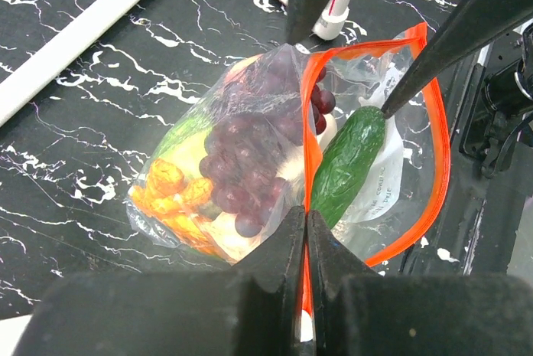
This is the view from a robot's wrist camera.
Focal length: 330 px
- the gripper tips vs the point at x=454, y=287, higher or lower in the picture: higher
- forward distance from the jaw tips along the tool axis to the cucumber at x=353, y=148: 9.7 cm
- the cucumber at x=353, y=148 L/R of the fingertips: right
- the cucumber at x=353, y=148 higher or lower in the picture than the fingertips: higher
